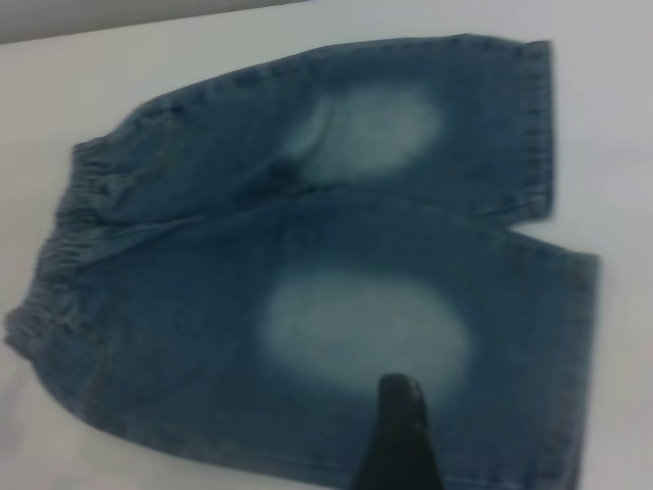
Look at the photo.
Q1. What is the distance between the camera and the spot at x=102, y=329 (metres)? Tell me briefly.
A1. 0.557m from the camera.

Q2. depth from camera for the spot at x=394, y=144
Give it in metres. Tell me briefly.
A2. 0.560m from the camera.

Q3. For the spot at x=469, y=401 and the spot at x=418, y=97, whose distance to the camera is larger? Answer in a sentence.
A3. The spot at x=418, y=97 is the more distant one.

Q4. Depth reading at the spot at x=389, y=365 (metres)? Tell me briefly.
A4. Somewhere near 0.475m.

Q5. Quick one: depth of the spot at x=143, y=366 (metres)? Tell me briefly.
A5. Estimated at 0.528m.

